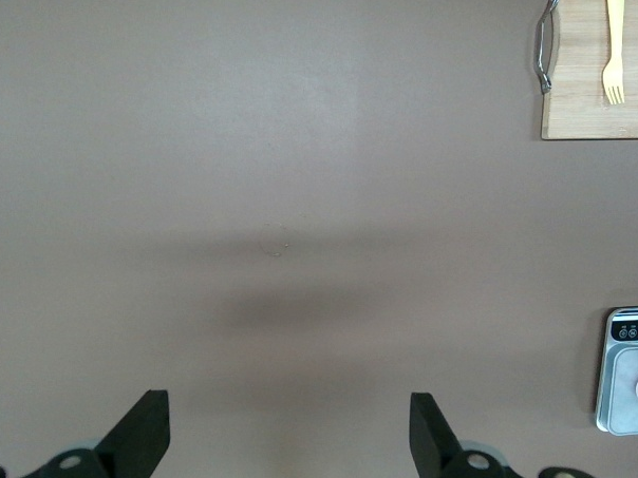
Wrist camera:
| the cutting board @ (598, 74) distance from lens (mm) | 537 |
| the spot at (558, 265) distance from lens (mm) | 591 |
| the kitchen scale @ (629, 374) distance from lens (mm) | 597 |
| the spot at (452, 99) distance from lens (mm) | 535 |
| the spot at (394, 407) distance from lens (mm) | 616 |
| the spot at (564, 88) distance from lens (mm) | 537 |
